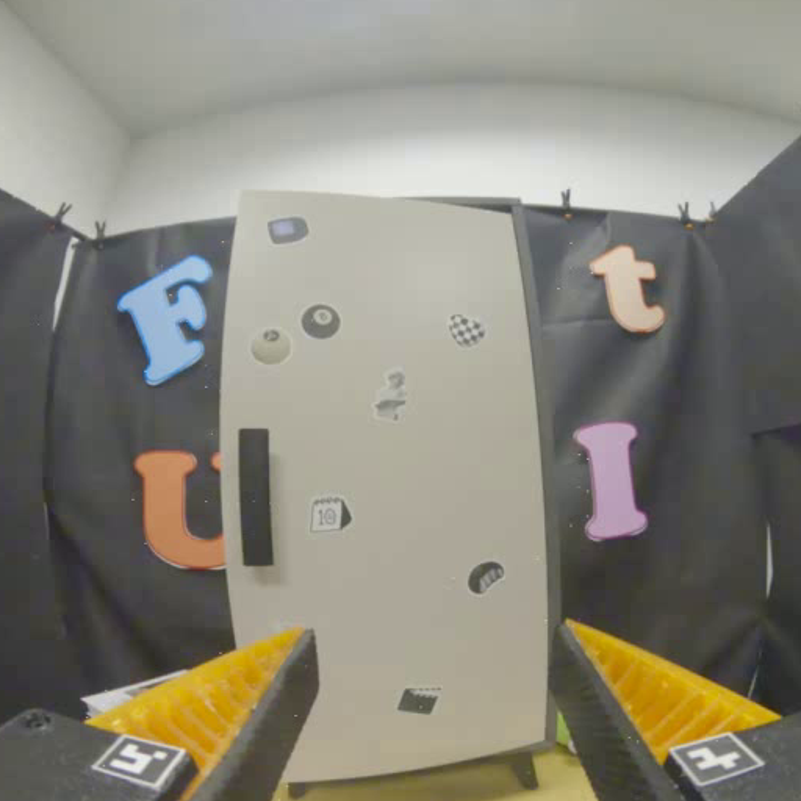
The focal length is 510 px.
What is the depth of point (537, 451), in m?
0.532
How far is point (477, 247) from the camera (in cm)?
55.9
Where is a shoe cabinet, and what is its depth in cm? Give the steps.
Pixel: (390, 490)
Edges: (221, 493), (541, 465)
Size in the image = √((541 - 221)² + (493 - 465)²) = 321 px
Physical size ≈ 32.7 cm
Depth = focal length × physical size / size in the image = 510 × 32.7 / 321 = 52.0 cm
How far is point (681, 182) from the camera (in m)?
1.393
